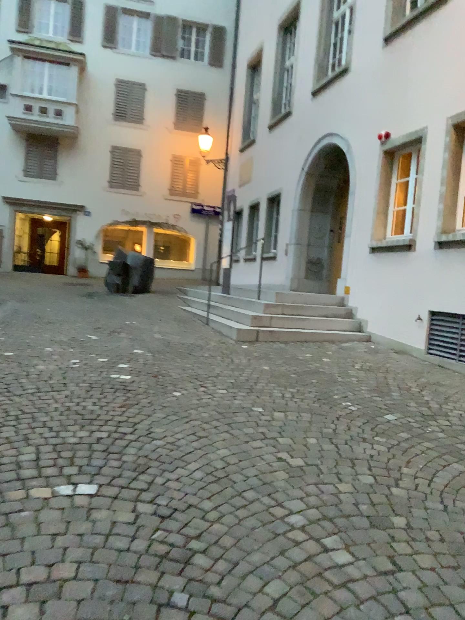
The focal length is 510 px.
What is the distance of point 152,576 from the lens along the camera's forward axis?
6.49 ft

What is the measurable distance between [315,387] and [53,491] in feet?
9.13

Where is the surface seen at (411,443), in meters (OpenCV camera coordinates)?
(1.26, 0.98, 3.57)

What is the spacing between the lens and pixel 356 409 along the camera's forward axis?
4211 mm

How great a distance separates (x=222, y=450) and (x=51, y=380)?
1860mm

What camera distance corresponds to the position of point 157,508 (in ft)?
8.14

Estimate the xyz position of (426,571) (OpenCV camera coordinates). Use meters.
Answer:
(0.82, 1.13, 2.16)

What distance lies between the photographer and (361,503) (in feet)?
8.78

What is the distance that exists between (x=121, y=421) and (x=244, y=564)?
1.70 m

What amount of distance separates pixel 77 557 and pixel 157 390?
232cm

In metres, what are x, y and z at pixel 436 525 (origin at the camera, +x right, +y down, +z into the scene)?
(1.00, 1.09, 2.51)

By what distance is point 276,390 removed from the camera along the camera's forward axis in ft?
15.1

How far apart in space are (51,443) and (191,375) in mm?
1915

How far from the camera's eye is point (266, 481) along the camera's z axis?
2.85 m

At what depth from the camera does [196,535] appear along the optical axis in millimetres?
2287

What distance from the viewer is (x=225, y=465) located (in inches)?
119

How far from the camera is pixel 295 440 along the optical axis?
346 cm
